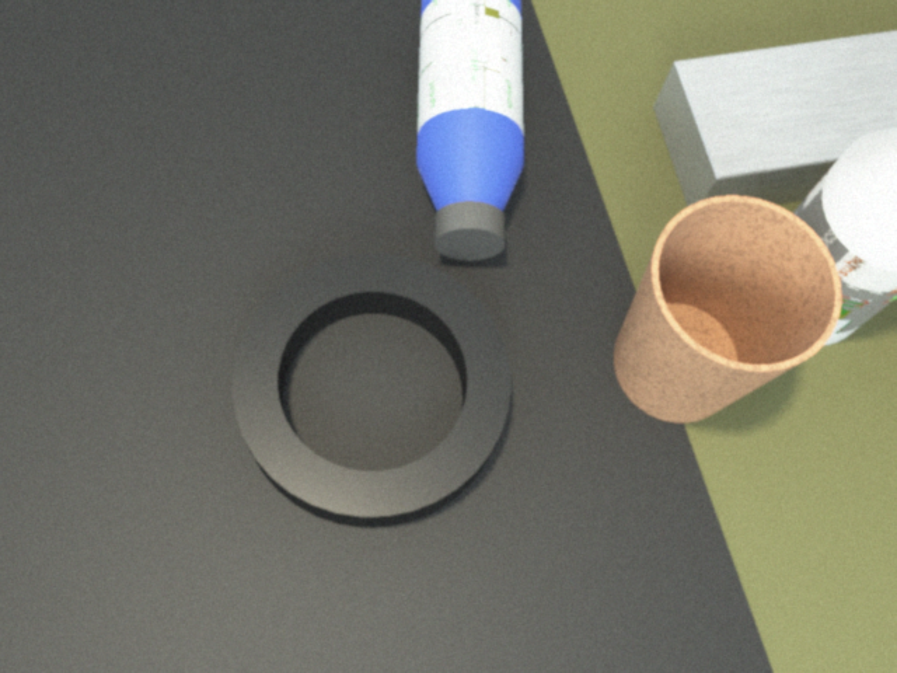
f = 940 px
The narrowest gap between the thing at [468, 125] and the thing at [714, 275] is 5.9 cm.
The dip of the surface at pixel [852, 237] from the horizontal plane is 90°.
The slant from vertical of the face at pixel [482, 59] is 82°.
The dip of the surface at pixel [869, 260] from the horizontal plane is 89°.
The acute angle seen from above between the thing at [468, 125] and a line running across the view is 89°.
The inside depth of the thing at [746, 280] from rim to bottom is 8.0 cm.
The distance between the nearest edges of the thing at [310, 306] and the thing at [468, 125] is 1.0 cm.
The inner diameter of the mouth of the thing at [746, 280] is 6.4 cm.
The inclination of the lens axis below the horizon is 68°.
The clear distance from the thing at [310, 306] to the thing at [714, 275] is 4.8 cm.
